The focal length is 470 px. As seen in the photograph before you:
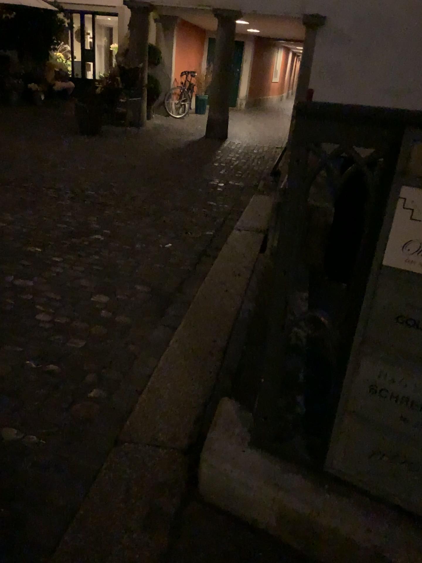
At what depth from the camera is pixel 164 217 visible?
4473 mm

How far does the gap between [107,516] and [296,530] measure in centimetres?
56

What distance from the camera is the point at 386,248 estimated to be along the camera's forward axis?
103cm

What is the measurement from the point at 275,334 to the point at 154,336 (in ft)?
4.21

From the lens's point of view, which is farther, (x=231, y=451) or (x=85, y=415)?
(x=85, y=415)

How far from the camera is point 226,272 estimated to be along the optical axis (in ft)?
10.6

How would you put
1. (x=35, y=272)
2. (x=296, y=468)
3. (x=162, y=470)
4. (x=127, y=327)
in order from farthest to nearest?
1. (x=35, y=272)
2. (x=127, y=327)
3. (x=162, y=470)
4. (x=296, y=468)

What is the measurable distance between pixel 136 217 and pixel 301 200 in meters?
3.29

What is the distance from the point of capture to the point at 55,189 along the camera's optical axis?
4809mm

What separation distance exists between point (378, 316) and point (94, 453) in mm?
1164

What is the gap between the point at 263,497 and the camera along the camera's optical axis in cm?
134

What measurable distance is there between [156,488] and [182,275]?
6.29 feet

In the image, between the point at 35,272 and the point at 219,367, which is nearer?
the point at 219,367

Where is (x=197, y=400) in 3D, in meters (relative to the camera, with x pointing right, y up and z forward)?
(-0.05, -0.52, 1.95)

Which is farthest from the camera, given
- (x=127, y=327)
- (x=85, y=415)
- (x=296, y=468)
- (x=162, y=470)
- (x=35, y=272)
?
(x=35, y=272)

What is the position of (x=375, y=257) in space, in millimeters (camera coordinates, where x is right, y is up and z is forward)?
(373, 41, 1051)

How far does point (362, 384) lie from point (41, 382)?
1428 mm

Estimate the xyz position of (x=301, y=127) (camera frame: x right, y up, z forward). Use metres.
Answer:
(0.21, 0.34, 1.08)

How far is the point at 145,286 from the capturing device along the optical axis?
305 centimetres

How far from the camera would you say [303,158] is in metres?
1.14

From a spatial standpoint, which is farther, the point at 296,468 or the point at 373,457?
the point at 296,468

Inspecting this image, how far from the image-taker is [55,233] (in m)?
3.72

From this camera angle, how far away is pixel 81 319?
8.40 ft
